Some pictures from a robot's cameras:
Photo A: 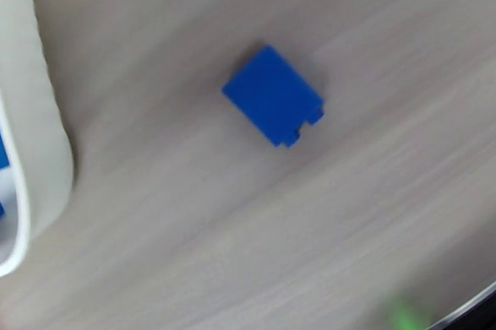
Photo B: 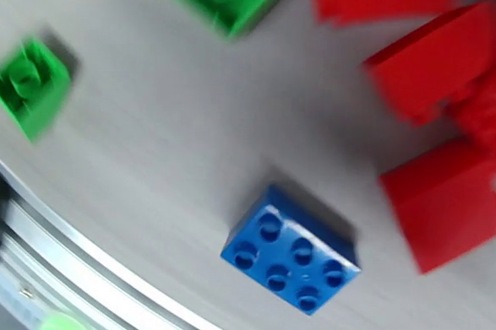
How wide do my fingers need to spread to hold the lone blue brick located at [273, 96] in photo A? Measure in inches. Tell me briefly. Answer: 1.6 inches, roughly.
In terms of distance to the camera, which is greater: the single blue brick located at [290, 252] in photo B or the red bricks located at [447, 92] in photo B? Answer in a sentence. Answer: The single blue brick is further away.
